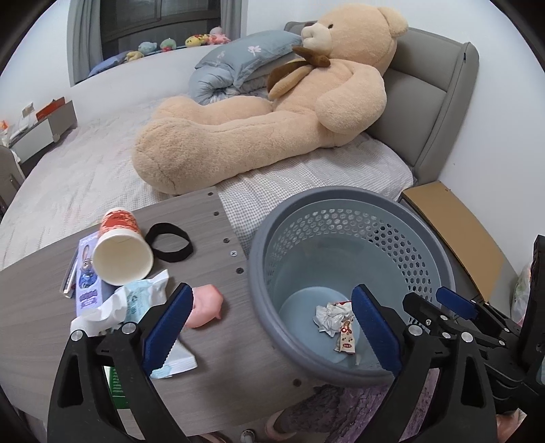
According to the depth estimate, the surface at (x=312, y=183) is 53.2cm from the camera.
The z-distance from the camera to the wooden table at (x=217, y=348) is 16.9cm.
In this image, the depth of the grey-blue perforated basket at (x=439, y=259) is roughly 21.7cm.
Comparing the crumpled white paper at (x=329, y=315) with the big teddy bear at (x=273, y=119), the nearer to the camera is the crumpled white paper.
